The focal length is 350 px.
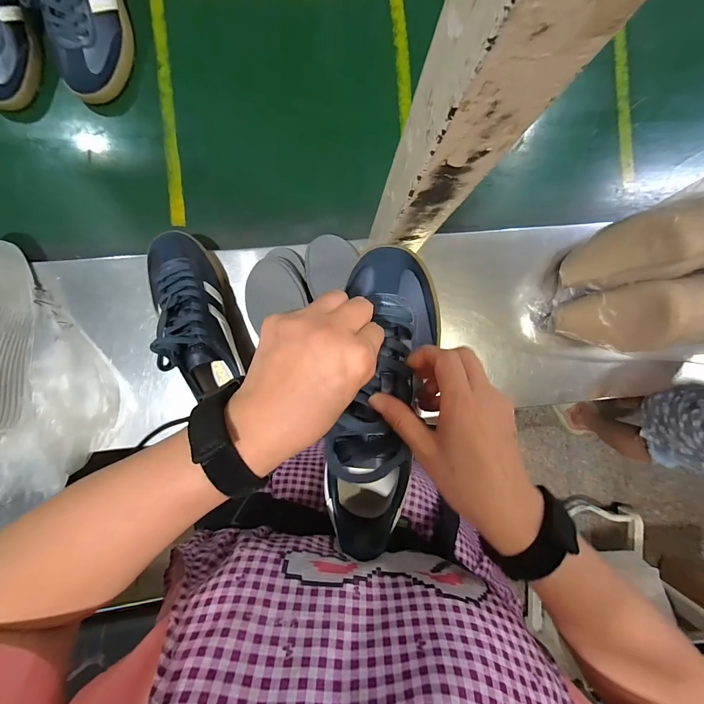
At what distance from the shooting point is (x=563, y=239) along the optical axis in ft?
1.712

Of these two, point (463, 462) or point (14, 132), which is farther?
point (14, 132)

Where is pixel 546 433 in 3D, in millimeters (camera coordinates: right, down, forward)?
(795, 332, 1425)

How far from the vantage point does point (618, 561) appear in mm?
1287

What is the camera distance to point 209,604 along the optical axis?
0.681 ft

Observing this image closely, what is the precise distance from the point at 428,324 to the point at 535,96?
18.9cm

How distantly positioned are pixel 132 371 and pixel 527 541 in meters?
0.512

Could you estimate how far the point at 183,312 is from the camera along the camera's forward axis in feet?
1.380

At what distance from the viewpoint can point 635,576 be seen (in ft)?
4.000

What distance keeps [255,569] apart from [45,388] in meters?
0.381

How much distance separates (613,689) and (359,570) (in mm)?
184

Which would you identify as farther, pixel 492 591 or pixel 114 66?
pixel 114 66

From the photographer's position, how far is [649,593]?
115.9cm

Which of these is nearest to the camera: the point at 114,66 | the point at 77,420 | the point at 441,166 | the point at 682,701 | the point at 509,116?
the point at 509,116

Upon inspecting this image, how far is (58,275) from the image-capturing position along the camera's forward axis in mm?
483

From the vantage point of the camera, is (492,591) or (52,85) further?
(52,85)

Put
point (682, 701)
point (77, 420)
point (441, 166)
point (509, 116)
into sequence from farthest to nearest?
point (77, 420) > point (682, 701) > point (441, 166) > point (509, 116)

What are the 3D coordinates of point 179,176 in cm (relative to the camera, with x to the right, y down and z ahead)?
(-25.2, -25.8, 51.2)

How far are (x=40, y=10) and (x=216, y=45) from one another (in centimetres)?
21.7

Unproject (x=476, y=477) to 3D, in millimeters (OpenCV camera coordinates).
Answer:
(79, 80, 223)

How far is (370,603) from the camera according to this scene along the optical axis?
222mm

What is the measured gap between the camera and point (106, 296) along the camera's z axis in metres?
0.486

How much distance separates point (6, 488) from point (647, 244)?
0.817 m
